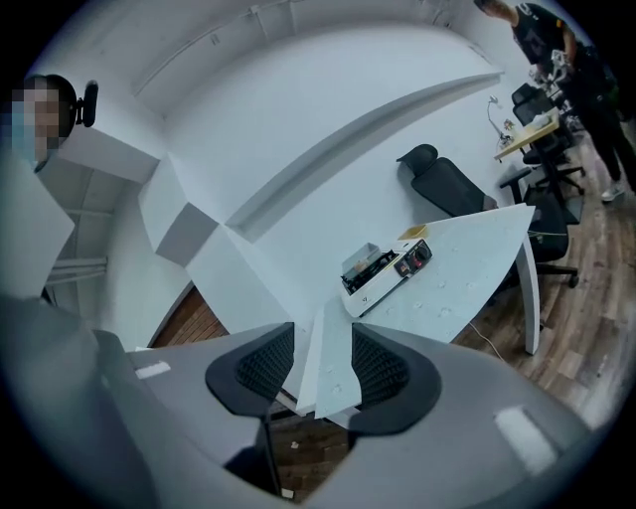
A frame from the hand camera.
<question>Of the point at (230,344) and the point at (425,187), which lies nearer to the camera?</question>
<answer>the point at (230,344)</answer>
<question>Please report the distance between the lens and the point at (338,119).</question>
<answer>about 695 mm</answer>
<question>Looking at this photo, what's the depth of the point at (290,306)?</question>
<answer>about 775 mm</answer>
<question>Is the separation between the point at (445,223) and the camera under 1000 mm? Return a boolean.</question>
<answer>true</answer>
